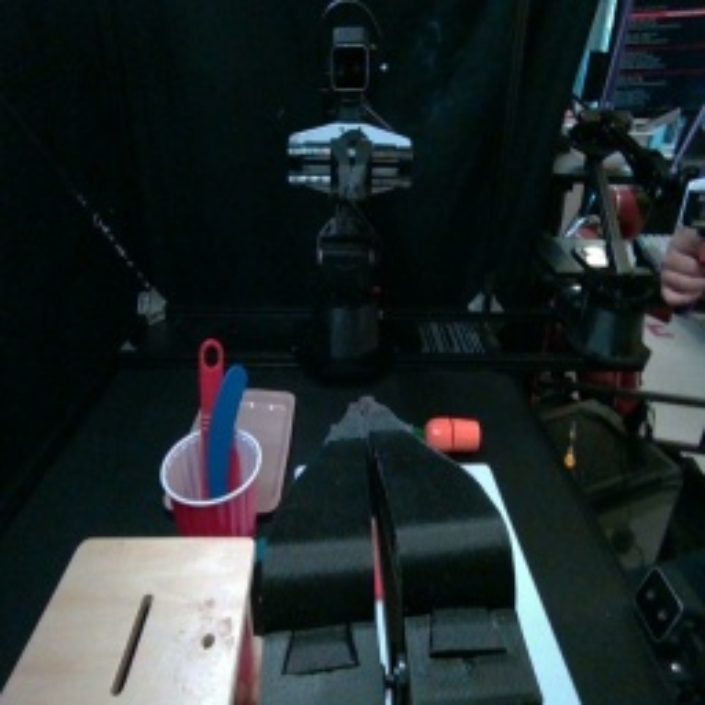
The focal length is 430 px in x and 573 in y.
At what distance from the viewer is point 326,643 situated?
69 mm

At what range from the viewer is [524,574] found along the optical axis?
7.2 centimetres

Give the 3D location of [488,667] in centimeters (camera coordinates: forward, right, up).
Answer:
(6.6, 2.1, -3.6)

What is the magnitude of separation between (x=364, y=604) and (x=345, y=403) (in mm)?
594

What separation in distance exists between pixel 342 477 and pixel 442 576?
0.03 metres

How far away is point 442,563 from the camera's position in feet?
0.24

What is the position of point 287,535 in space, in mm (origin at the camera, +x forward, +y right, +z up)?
(76, -12, -24)

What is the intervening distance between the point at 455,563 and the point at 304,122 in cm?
80.2

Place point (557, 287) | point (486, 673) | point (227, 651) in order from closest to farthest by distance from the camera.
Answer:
1. point (486, 673)
2. point (227, 651)
3. point (557, 287)

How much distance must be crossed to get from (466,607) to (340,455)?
0.140ft

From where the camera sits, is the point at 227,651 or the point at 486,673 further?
the point at 227,651

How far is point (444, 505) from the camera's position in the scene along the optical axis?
82 millimetres

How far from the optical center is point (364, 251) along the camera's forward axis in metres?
0.67

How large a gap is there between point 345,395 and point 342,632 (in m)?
0.61

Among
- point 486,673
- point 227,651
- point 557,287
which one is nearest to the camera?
point 486,673

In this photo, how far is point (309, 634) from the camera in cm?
7.0

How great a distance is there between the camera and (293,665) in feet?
0.22

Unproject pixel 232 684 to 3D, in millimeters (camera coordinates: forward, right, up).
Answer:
(266, -76, -152)

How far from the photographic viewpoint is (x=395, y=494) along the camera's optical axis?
93 mm

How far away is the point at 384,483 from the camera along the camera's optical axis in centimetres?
9.7

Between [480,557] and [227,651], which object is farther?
[227,651]

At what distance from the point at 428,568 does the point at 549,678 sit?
2.2 cm

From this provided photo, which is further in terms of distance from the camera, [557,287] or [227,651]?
[557,287]
